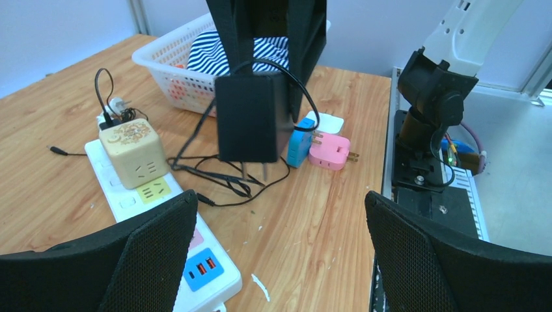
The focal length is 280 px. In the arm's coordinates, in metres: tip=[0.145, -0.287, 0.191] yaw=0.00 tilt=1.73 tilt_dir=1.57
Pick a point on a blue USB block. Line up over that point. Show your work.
Blue USB block: at (204, 269)
Where the gripper would land: below the image
Offset right in the image ≈ -0.074 m
Offset up in the image ≈ 0.035 m
Image right, in the arm's axes = (cos(yaw), sin(yaw)) = (cos(0.00), sin(0.00)) = (1.000, 0.000)
Image up, in the arm's axes = (-sin(yaw), cos(yaw)) = (0.000, 1.000)
Move = offset right × image right + offset up × image up = -0.074 × (1.000, 0.000) + 0.035 × (0.000, 1.000) = (-0.074, 0.035) m
Goal = tip + move = (0.145, -0.287) + (-0.074, 0.035) = (0.071, -0.252) m
Distance to move = √((-0.074)² + 0.035²) = 0.082 m
Already lined up (within 0.02 m)? 0.082 ≥ 0.02, so no
